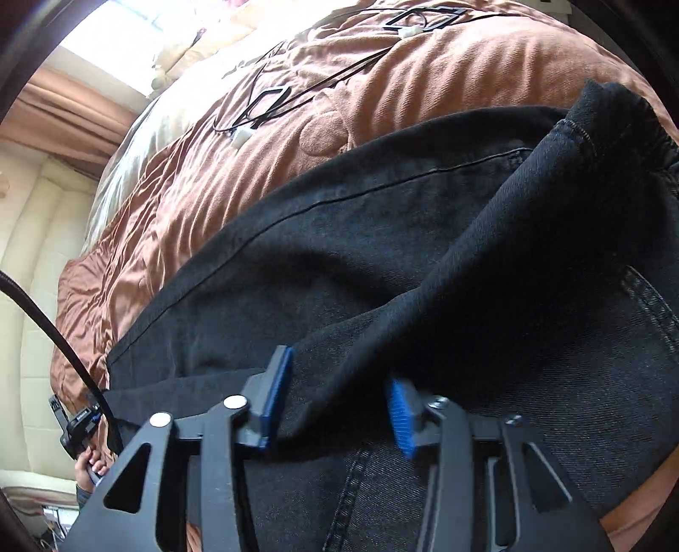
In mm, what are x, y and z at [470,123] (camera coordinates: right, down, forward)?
(74, -91, 114)

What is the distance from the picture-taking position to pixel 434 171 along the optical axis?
0.423 ft

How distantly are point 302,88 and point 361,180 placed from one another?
0.599ft

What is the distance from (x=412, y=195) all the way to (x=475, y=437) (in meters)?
0.115

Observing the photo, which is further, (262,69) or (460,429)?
(262,69)

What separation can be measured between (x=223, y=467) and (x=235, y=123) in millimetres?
343

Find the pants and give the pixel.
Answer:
(382, 255)

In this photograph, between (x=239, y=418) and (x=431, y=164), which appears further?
(x=431, y=164)

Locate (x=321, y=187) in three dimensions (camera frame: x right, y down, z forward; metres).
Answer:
(-0.009, -0.061, 0.155)

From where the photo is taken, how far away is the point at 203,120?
0.342 m

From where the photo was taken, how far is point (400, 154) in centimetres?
13.4

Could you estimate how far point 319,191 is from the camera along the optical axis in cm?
15.5

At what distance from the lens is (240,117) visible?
10.60 inches

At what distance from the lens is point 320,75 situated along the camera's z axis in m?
0.219

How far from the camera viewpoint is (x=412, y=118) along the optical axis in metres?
0.141

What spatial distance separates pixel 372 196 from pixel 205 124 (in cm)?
36.9

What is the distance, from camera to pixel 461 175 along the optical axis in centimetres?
12.2

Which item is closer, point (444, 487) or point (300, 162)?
point (444, 487)

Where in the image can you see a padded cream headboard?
(42,282)
